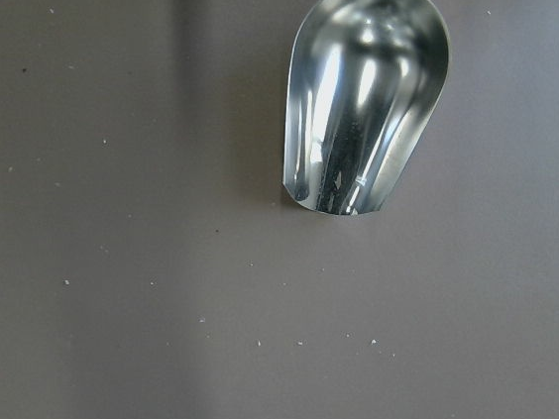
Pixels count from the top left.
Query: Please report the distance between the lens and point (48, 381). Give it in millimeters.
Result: 313 millimeters.
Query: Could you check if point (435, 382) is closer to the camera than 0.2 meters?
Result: No.
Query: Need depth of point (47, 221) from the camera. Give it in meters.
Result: 0.308 meters.
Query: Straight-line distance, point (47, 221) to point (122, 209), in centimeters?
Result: 5.1 centimeters.
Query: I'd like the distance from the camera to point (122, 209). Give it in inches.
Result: 12.3 inches.
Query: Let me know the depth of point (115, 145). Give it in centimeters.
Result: 30.9 centimeters.
